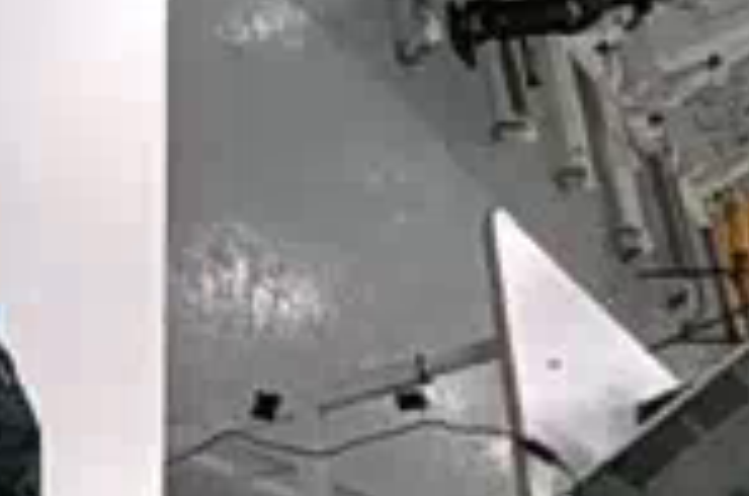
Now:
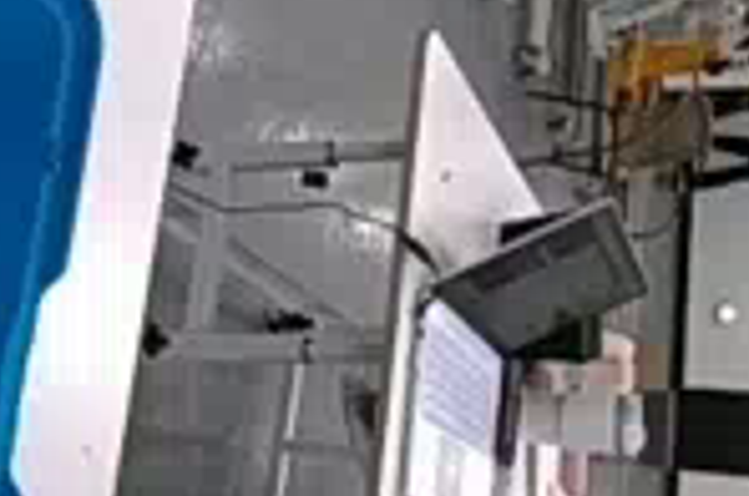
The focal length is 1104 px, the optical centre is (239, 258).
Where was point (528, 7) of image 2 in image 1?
[614, 191]
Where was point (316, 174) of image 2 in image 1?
[411, 395]
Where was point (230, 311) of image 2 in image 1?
out of view
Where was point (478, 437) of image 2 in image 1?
out of view
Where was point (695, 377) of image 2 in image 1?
out of view
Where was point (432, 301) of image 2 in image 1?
out of view
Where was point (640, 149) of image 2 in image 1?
out of view
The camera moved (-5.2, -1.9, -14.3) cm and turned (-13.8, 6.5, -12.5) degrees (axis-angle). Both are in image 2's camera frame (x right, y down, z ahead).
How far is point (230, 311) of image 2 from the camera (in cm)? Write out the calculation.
Match in image 1: out of view, so can't triangulate
Depth ≈ 236.3 cm
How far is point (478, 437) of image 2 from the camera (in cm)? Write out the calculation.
Match in image 1: out of view, so can't triangulate
Depth ≈ 147.2 cm
